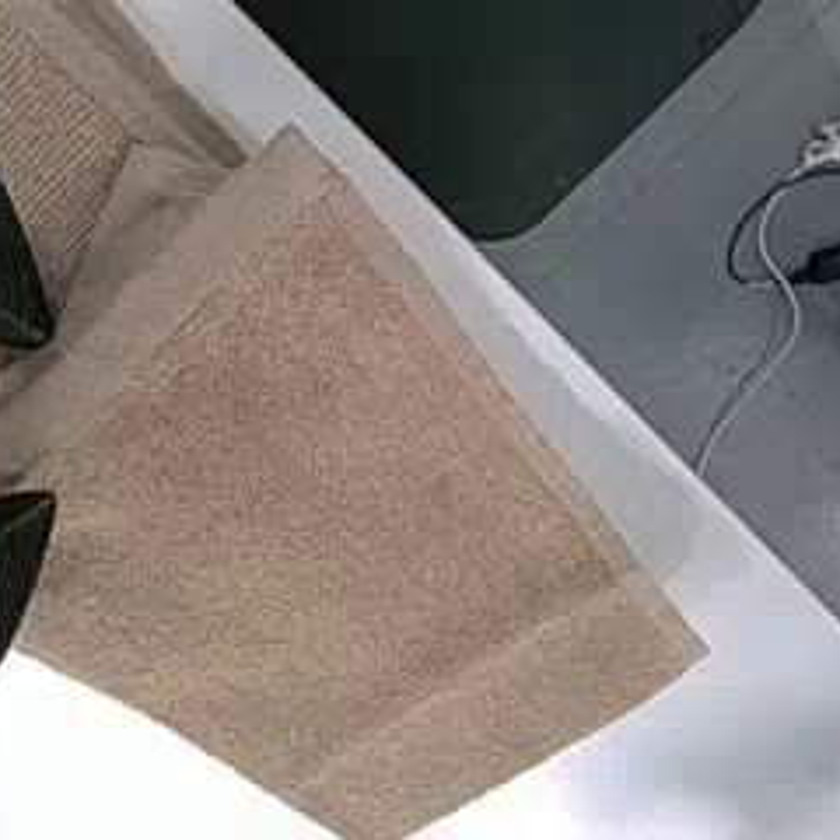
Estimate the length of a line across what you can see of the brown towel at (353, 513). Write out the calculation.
True size ~ 16.9 cm
Endpoints: (132, 706), (499, 387)
Size in the image = sqrt((499 - 132)**2 + (706 - 387)**2) = 486 px
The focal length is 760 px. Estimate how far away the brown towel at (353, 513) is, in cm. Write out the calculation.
Depth = focal length * true size / size in the image = 760 * 16.9 / 486 = 26.4 cm
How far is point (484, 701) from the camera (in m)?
0.297
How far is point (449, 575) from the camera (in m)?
0.271
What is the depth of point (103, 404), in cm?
20.4
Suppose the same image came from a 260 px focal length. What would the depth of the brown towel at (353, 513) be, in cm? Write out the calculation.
Depth = focal length * true size / size in the image = 260 * 16.9 / 486 = 9.0 cm
